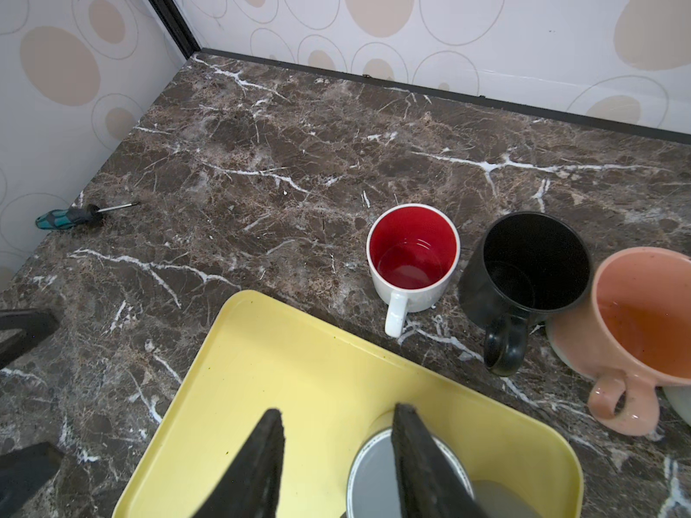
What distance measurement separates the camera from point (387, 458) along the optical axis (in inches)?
7.21

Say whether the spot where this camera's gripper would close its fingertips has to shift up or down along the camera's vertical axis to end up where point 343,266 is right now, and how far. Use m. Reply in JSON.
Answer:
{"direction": "up", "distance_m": 0.040}

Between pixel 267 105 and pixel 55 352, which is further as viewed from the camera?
pixel 267 105

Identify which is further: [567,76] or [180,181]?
[180,181]

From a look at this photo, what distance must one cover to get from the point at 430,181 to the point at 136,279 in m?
0.428

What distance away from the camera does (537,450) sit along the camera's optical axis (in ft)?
0.857

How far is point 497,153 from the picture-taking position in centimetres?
38.4

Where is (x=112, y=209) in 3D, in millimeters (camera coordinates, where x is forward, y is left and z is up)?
(453, 374, 75)

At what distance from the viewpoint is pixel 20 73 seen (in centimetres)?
42.5

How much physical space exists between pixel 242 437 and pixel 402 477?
0.924ft

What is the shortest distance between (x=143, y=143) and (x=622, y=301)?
2.307ft

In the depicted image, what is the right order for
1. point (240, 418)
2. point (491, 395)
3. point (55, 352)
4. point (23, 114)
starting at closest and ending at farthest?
point (491, 395) → point (240, 418) → point (55, 352) → point (23, 114)

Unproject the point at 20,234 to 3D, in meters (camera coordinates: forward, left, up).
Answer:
(0.481, 0.558, 0.040)

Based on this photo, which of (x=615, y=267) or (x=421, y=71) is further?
(x=421, y=71)

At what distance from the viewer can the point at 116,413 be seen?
33.8 centimetres

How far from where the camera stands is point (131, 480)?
29.6 centimetres

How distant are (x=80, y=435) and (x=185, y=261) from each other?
0.221 m

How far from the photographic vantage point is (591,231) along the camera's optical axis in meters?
0.329

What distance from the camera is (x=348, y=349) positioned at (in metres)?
0.319

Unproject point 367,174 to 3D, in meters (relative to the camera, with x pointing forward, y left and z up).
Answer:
(0.406, -0.030, 0.111)

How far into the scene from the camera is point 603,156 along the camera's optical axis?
0.360 meters

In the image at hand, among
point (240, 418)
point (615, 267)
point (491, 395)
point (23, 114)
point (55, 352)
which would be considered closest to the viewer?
point (615, 267)

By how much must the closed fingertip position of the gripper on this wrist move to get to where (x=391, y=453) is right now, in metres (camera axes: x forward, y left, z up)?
(0.089, -0.032, -0.065)

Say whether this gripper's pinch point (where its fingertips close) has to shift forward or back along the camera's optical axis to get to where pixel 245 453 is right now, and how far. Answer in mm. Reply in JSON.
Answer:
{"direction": "back", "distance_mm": 23}

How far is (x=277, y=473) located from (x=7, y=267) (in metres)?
0.682

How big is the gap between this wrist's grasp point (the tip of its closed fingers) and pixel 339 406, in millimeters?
226

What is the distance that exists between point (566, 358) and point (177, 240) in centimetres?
48.0
